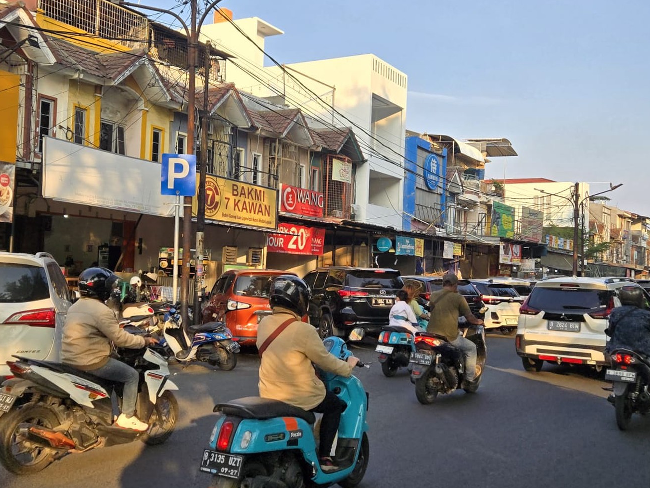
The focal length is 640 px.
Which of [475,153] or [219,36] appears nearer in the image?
[219,36]

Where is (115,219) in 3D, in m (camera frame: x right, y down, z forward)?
(-6.39, -0.74, 19.45)

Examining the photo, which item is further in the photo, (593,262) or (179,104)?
(593,262)

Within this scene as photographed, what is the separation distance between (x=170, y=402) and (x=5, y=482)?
1651 millimetres

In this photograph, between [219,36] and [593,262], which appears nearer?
[219,36]

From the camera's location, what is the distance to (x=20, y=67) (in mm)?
15715

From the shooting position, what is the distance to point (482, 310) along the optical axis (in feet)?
55.9

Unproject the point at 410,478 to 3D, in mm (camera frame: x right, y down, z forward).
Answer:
(714, 1969, 5414)

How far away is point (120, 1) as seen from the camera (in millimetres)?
18817

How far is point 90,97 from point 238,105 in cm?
556

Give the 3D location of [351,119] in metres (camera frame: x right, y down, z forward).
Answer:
(1.28, -6.08, 31.41)

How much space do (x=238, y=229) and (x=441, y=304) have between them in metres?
13.8

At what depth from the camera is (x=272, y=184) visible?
24.5m

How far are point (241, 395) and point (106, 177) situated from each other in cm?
916

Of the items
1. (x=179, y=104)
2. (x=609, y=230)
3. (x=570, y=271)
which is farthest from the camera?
(x=609, y=230)

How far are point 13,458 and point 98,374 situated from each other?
2.97 feet

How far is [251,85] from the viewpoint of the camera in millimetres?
31323

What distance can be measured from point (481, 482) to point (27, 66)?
48.9ft

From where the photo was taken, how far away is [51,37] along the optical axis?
56.1 ft

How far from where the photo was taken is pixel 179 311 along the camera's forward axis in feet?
46.9

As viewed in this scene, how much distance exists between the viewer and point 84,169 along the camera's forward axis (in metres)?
15.4

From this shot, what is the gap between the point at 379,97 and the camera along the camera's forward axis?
32.1 meters

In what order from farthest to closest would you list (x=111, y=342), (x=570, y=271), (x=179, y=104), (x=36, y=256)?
(x=570, y=271) → (x=179, y=104) → (x=36, y=256) → (x=111, y=342)
